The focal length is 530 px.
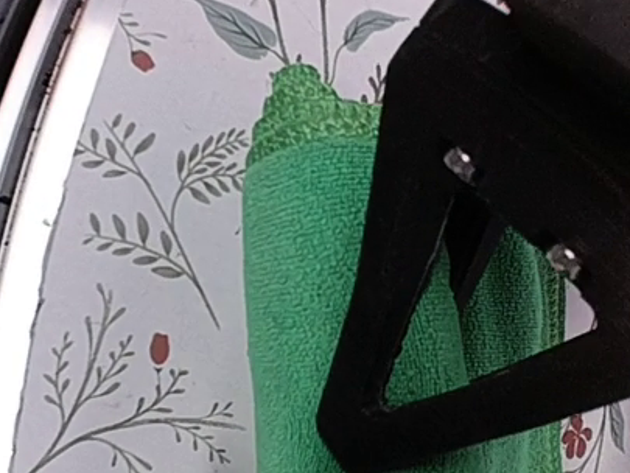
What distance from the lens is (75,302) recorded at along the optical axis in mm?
136

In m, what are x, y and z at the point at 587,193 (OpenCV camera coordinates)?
(0.034, -0.006, 0.060)

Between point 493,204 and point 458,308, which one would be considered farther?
point 458,308

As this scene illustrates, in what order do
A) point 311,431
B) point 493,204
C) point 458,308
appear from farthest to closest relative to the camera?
1. point 458,308
2. point 311,431
3. point 493,204

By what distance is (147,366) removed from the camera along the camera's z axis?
137 mm

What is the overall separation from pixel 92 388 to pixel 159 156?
6.9 centimetres

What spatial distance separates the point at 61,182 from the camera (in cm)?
14.1

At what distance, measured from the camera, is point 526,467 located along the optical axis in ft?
0.474

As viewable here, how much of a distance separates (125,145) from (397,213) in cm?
9.5

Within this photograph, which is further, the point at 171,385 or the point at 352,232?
the point at 171,385

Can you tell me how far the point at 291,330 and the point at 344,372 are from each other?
1.5 centimetres

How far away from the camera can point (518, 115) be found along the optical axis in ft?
0.214

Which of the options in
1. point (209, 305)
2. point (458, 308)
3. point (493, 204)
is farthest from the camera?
point (209, 305)

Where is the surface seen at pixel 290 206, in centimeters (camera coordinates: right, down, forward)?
(-0.5, -0.6, 10.9)

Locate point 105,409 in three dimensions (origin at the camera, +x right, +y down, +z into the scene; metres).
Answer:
(-0.057, 0.047, 0.132)

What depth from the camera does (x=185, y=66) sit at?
0.512 feet

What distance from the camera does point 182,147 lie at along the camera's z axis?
151 mm

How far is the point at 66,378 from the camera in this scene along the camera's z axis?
0.131 meters

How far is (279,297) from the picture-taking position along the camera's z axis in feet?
0.357

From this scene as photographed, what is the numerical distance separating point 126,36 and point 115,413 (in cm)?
11.4

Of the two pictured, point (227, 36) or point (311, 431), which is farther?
point (227, 36)

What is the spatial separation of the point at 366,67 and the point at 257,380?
0.110m

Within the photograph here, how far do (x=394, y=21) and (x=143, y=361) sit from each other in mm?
141
